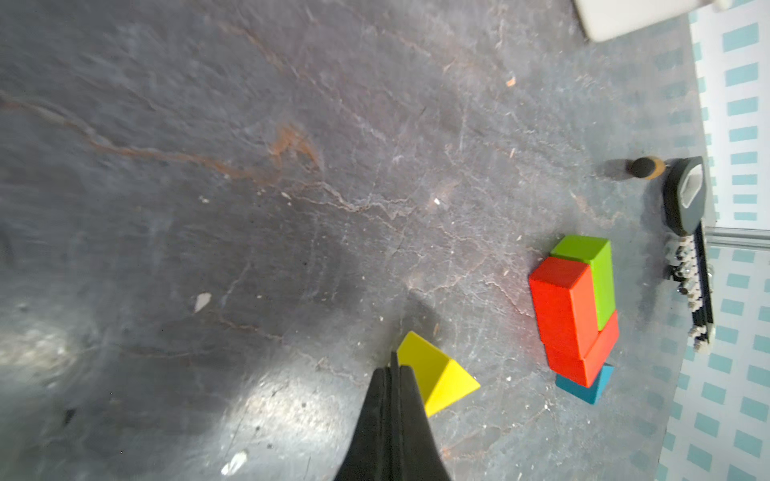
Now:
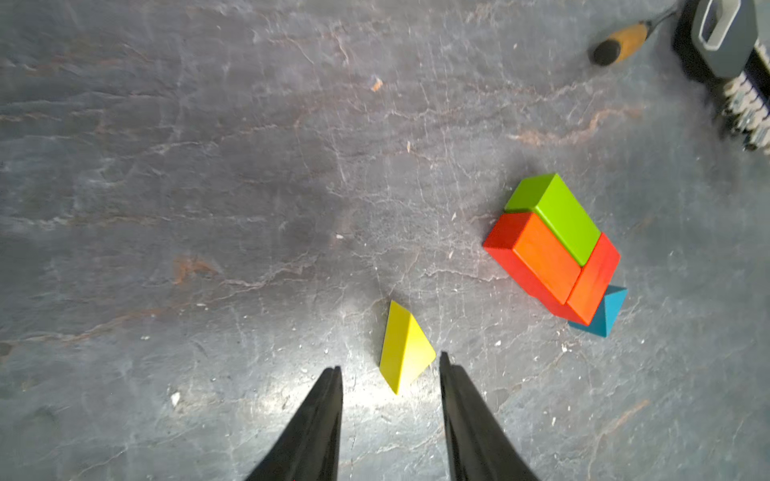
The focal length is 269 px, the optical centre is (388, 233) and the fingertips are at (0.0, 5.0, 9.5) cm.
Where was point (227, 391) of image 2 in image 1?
[267, 319]
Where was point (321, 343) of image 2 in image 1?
[381, 307]
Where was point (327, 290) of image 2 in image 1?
[406, 251]
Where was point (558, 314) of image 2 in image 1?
[558, 369]
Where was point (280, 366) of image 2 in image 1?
[333, 316]
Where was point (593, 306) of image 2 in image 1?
[595, 371]
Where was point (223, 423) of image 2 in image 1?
[244, 360]
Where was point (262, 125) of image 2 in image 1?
[420, 46]
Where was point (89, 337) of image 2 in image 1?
[132, 157]
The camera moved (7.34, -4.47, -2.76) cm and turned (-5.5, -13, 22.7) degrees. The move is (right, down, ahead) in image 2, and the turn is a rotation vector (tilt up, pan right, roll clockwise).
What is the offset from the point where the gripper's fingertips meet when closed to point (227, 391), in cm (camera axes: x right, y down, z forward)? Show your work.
Same point in image 1: (267, 319)
Lens distortion: small
Corrected for the turn = (267, 319) rotated by (5.5, 13, -22.7) degrees = (369, 313)
Parallax in x = 369 − 227 = 142 px
Pixels from centre = 369 − 388 = -19 px
Depth = (focal length × move right − pixels from centre × move ahead) / parallax = (269 × 7.34 − (-19) × (-2.76)) / 142 = (1974.46 − 52.44) / 142 = 1922.02 / 142 = 13.5 cm
Right of the camera ≈ -8.1 cm
Down from the camera ≈ 7.4 cm
From the fingertips = (right, down, depth) − fingertips = (-8.1, 7.4, 13.5) − (0.0, 5.0, 9.5) = (-8.1, 2.4, 4.0) cm
Between the fingers? no
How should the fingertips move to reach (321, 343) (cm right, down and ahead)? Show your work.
Same point in image 1: (381, 307)
Lens distortion: small
Corrected for the turn = (381, 307) rotated by (5.5, 13, -22.7) degrees = (465, 267)
Parallax in x = 465 − 321 = 144 px
Pixels from centre = 465 − 388 = 77 px
Depth = (focal length × move right − pixels from centre × move ahead) / parallax = (269 × 7.34 − 77 × (-2.76)) / 144 = (1974.46 − (-212.52)) / 144 = 2186.98 / 144 = 15.2 cm
Right of the camera ≈ -3.7 cm
Down from the camera ≈ 5.8 cm
From the fingertips = (right, down, depth) − fingertips = (-3.7, 5.8, 15.2) − (0.0, 5.0, 9.5) = (-3.7, 0.8, 5.7) cm
Between the fingers? no
